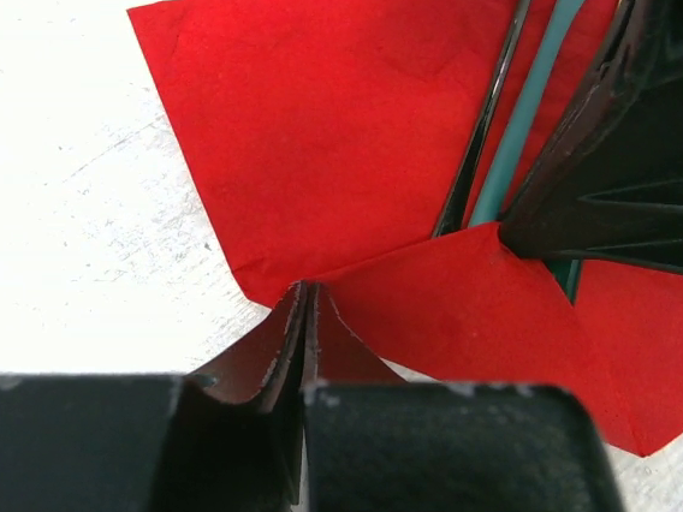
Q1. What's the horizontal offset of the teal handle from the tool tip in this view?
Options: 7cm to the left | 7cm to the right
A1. 7cm to the right

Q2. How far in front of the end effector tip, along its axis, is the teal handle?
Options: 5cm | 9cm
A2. 5cm

